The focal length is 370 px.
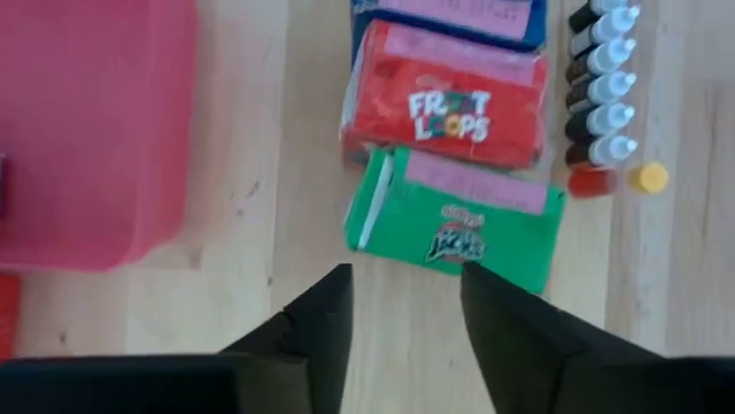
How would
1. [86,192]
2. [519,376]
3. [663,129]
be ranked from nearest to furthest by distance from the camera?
[519,376]
[86,192]
[663,129]

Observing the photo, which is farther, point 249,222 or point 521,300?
point 249,222

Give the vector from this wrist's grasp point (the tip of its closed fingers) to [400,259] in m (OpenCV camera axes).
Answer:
(0.000, -0.002, 0.022)

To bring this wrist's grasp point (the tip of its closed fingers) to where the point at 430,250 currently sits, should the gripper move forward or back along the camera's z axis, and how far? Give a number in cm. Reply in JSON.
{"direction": "forward", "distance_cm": 2.2}

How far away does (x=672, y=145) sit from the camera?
263 millimetres

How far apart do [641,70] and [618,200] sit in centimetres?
9.4

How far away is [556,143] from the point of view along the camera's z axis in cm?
25.8

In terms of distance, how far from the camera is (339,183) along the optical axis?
0.249 metres

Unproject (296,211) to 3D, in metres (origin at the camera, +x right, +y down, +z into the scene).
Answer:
(-0.049, 0.000, 0.247)

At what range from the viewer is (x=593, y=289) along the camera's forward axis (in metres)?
0.261

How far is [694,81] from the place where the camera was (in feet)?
0.865

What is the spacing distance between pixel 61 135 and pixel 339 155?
17.8cm

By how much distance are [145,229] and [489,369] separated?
0.568 ft

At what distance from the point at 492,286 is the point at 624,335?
0.801 ft

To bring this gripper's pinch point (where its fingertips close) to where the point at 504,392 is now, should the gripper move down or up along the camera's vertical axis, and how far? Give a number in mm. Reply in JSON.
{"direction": "down", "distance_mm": 20}

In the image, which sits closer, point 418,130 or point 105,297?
point 418,130

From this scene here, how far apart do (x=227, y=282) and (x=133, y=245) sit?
0.076 m

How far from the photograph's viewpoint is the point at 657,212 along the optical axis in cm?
26.3

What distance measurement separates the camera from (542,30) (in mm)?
132

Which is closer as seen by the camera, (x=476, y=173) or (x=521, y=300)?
(x=521, y=300)

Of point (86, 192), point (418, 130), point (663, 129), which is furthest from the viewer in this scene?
point (663, 129)

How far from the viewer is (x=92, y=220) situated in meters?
0.238

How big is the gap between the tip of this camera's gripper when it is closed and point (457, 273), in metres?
0.031

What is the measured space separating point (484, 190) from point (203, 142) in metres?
0.189

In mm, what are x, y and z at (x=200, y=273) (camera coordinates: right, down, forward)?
(-112, 41, 243)

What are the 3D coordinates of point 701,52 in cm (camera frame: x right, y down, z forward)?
(23.6, -11.3, 26.4)

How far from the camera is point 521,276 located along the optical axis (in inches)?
5.24
